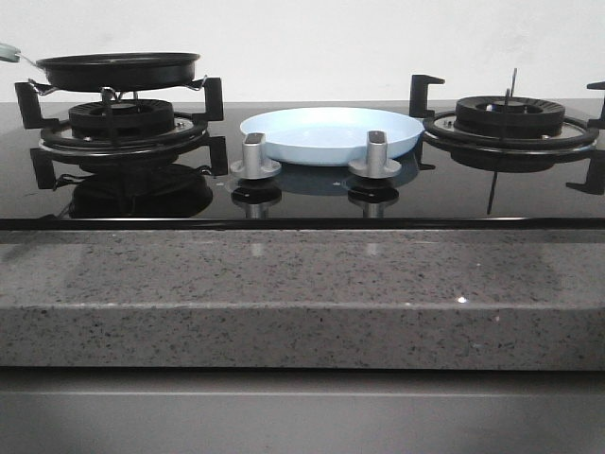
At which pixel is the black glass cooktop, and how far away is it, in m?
(436, 187), 0.835 m
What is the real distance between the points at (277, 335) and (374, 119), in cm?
35.8
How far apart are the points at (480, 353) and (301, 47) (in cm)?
63.3
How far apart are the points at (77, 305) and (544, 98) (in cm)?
78.8
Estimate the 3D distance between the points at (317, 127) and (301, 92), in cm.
25.0
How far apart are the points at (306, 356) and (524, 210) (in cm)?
73.7
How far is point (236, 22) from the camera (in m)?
0.746
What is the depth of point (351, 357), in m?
0.245
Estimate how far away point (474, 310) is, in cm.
23.4
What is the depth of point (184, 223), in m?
0.315
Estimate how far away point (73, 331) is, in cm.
24.1
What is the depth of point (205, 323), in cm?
23.9
